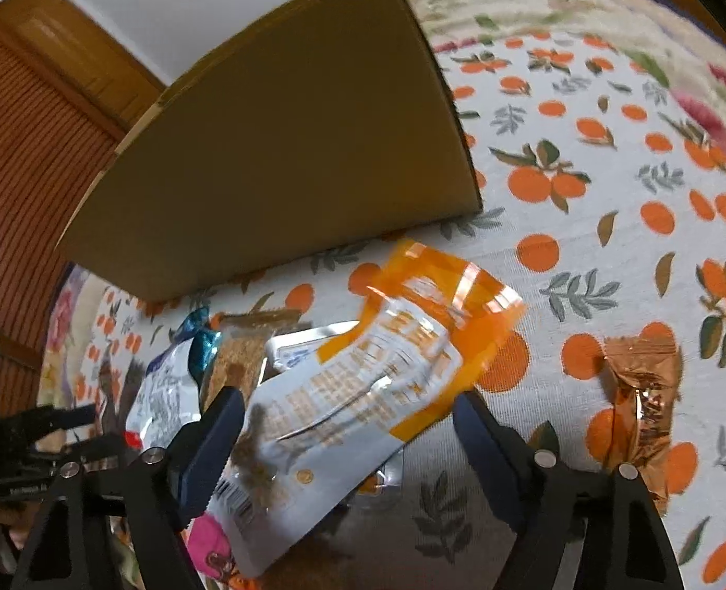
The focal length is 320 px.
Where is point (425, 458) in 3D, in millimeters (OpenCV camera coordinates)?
(26, 66, 117)

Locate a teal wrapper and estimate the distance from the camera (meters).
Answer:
[201,338], 0.183 meters

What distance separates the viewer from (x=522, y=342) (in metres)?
0.121

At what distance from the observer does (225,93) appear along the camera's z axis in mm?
97

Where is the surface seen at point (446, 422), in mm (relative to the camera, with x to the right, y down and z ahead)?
(34, 51, 120)

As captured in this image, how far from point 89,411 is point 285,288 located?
0.772 feet

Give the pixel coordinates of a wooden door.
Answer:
[16, 168]

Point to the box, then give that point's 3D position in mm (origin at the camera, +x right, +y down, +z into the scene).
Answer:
(278, 153), at (-36, -63, 128)

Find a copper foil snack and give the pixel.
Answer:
(642, 404)

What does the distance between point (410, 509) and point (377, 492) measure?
0.016 metres

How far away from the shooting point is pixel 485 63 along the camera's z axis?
22.5cm

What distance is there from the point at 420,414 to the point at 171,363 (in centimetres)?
15.0

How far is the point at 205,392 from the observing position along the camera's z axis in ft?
0.528

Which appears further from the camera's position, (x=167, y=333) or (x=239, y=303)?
(x=167, y=333)

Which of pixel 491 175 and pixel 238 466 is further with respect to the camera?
pixel 491 175

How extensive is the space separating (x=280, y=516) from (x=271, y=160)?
152 millimetres

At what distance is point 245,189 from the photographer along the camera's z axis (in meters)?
0.146

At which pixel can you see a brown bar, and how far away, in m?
[235,362], 0.161 m

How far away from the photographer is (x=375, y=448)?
0.119m

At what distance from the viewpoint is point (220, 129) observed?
0.112 m

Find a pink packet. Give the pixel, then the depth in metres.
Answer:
(210, 534), 0.106 metres

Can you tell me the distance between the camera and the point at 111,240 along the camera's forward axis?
17.0 cm
